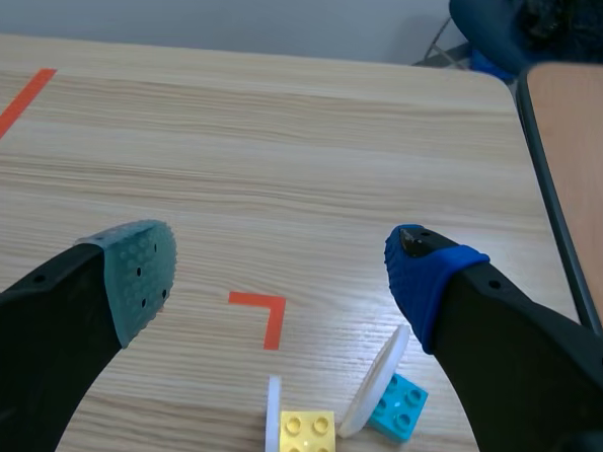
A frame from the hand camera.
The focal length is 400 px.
Could you estimate how far the yellow brick at x=308, y=437 is from the camera?
Options: 396 mm | 211 mm
211 mm
From where this photo was taken, how far away is the spot at x=237, y=348?
Options: 548 mm | 277 mm
277 mm
What's the as-the-crow-flies distance from the blue brick at x=401, y=404 to the yellow brick at x=308, y=437?
Options: 68 mm | 34 mm
68 mm
Say the depth of the blue brick at x=401, y=404.
Options: 145 mm | 245 mm | 85 mm | 415 mm
245 mm
farther from camera: the spot at x=257, y=32 or the spot at x=28, y=130?
Options: the spot at x=257, y=32 | the spot at x=28, y=130
the spot at x=257, y=32
please estimate depth for the spot at x=297, y=153
Options: 773 mm | 383 mm
383 mm
Roughly how far is the spot at x=28, y=130 from the spot at x=257, y=32 in the actual scene?
Options: 1850 mm | 898 mm | 1289 mm
898 mm
What's the as-the-crow-flies distance from the spot at x=310, y=350 to the spot at x=13, y=109?
Options: 674 mm | 399 mm
399 mm
